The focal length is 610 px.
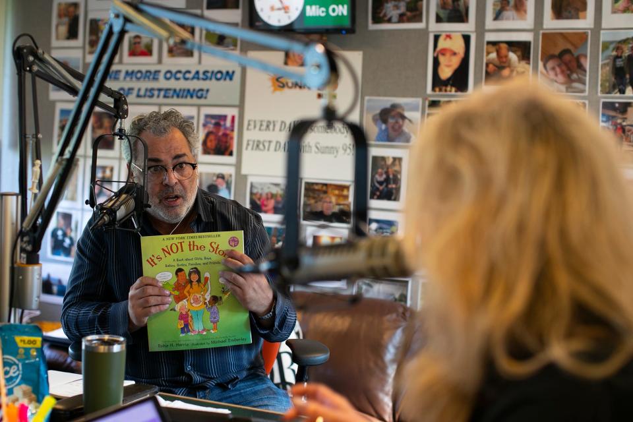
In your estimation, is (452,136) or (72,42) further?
(72,42)

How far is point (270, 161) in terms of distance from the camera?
3.48 meters

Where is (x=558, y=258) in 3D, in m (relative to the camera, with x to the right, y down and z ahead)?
(0.30, 0.06, 0.75)

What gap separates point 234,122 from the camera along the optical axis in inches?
139

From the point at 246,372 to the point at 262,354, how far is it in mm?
168

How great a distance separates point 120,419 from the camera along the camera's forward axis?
49.1 inches

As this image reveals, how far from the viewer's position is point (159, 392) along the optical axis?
1674 millimetres

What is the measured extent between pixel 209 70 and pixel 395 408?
2138 mm

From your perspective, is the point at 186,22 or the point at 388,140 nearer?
the point at 186,22

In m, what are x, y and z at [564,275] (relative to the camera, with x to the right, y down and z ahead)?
(0.31, 0.08, 0.75)

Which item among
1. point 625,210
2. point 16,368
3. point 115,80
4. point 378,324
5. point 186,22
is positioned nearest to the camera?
point 625,210

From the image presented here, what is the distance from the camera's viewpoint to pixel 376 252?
30.7 inches

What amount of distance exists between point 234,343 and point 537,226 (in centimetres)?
133

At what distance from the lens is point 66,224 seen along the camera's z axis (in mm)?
3812

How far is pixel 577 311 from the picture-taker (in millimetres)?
767

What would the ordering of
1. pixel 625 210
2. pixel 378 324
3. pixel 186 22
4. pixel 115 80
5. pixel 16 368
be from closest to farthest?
1. pixel 625 210
2. pixel 186 22
3. pixel 16 368
4. pixel 378 324
5. pixel 115 80

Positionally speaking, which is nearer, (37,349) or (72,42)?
(37,349)

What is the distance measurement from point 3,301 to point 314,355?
1208 mm

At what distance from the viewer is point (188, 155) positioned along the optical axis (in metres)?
2.17

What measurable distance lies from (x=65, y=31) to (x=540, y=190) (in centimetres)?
372

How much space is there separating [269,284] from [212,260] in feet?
0.66

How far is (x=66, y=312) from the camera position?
204 cm

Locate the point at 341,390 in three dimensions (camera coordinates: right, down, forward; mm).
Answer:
(127, 900, 3055)
